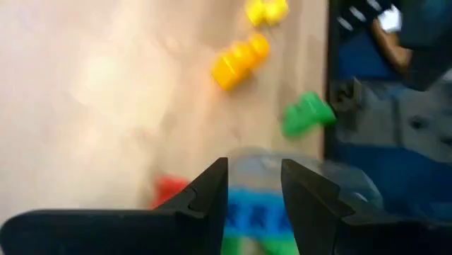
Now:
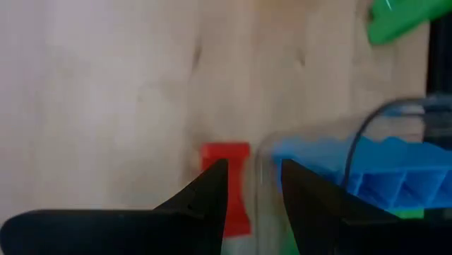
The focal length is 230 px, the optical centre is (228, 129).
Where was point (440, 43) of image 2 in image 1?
[327, 142]
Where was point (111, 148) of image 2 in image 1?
[94, 166]
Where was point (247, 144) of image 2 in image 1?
hidden
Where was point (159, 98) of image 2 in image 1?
[138, 139]
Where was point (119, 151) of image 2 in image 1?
[99, 169]
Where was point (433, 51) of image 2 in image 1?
[323, 146]
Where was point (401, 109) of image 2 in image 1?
hidden
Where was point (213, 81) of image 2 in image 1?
[177, 136]
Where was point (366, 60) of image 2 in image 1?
[280, 143]
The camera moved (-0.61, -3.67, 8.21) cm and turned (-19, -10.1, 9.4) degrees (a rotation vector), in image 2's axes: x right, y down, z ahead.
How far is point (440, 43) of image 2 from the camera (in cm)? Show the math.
Match in image 1: (327, 142)
Lens distortion: small
Without the rotation = (327, 142) rotated by (19, 10.1, -9.4) degrees = (381, 38)
Disparity in x = 381 - 440 = -59 px
Pixels from centre = 381 - 228 = 153 px
Depth = (focal length · move right - pixels from centre · move ahead) / disparity = (230 · (-0.61) - 153 · 8.21) / (-59) = (-140.3 - 1256.13) / (-59) = -1396.43 / (-59) = 23.7 cm
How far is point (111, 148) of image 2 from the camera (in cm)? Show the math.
Match in image 1: (94, 166)
Lens distortion: small
Without the rotation = (94, 166) rotated by (19, 10.1, -9.4) degrees = (146, 106)
Disparity in y = 106 - 148 = -42 px
Pixels from centre = 106 - 129 = -23 px
Depth = (focal length · move down - pixels from centre · move ahead) / disparity = (230 · (-3.67) - (-23) · 8.21) / (-42) = (-844.1 - (-188.83)) / (-42) = -655.27 / (-42) = 15.6 cm
